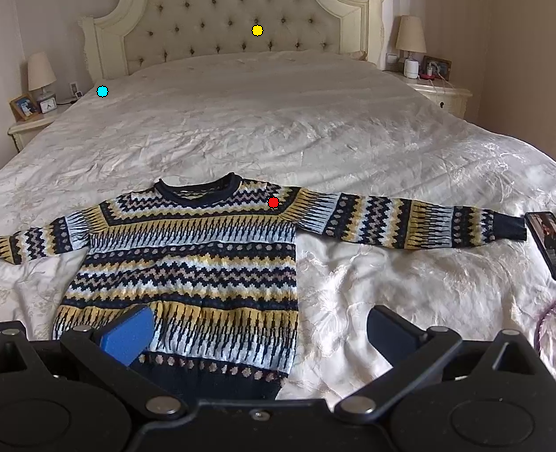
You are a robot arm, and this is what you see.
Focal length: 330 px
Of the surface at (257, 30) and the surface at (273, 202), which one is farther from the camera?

The surface at (257, 30), I'd say.

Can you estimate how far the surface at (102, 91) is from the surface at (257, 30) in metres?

I get 0.93 metres.

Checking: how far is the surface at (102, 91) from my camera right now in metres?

I'd say 1.48 metres.

